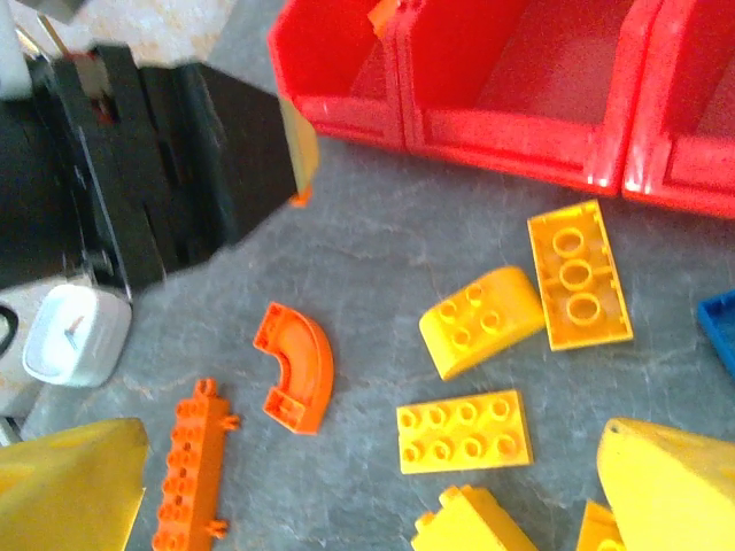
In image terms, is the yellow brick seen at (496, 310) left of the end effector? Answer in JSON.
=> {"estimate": false}
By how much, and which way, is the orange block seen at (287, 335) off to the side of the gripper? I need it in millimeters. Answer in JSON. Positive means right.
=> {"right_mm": -56}
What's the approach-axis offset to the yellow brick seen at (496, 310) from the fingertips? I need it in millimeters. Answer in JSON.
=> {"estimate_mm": 117}
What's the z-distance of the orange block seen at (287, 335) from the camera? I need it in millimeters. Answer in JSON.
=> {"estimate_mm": 294}
